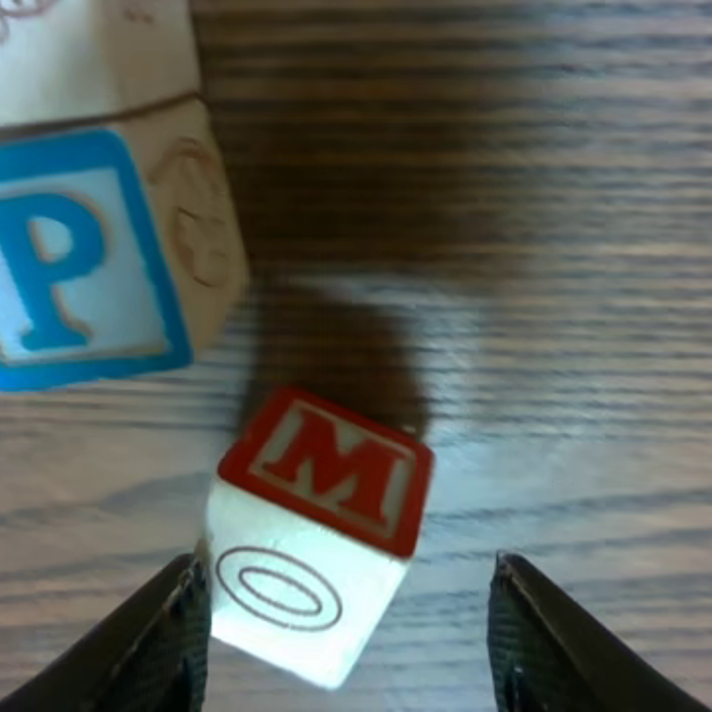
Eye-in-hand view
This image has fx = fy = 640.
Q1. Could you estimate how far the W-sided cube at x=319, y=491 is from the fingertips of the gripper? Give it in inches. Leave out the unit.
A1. 0.6

